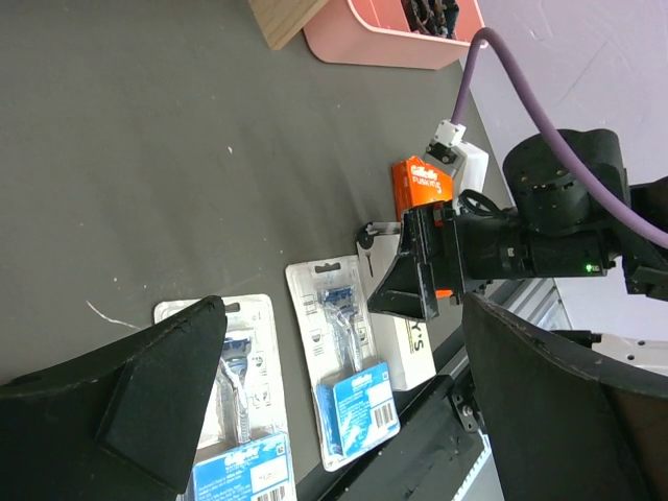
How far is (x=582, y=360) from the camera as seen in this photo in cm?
8.4

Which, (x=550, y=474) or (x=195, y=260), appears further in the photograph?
(x=195, y=260)

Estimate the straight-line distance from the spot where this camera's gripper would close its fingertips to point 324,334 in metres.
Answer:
0.264

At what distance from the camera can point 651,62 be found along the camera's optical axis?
579 millimetres

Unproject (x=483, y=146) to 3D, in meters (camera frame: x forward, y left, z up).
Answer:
(0.722, -0.257, 0.186)

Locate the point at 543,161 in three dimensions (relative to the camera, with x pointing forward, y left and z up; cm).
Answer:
(27.0, -13.6, 6.0)

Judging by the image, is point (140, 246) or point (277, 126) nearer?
point (140, 246)

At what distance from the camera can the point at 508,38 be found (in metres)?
0.686

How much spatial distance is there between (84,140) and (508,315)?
0.319 m

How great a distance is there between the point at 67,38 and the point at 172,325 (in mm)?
314

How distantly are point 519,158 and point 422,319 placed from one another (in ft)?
0.508

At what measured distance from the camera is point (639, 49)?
0.583 meters

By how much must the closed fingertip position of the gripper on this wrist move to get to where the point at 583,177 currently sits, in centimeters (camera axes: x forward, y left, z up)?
(8.4, -14.0, 6.1)

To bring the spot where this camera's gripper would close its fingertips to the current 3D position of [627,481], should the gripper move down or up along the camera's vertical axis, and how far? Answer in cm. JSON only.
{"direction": "down", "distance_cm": 1.8}

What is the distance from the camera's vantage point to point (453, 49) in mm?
572

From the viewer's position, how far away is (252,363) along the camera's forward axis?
1.145 feet

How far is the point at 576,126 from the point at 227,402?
675 millimetres

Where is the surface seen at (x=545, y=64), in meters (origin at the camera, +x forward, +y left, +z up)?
(0.665, -0.339, 0.308)

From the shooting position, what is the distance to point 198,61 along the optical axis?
1.240 ft

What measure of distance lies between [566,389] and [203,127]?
362 mm

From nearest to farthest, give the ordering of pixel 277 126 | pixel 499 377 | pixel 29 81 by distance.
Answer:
1. pixel 499 377
2. pixel 29 81
3. pixel 277 126

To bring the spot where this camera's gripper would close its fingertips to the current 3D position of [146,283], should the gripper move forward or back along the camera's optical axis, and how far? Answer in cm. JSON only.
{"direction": "forward", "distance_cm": 16.0}

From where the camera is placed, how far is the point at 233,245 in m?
0.364

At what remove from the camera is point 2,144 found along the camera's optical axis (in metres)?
0.268

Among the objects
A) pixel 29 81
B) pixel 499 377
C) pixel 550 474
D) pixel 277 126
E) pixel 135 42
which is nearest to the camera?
pixel 550 474

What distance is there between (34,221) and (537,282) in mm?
741

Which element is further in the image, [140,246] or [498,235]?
[498,235]
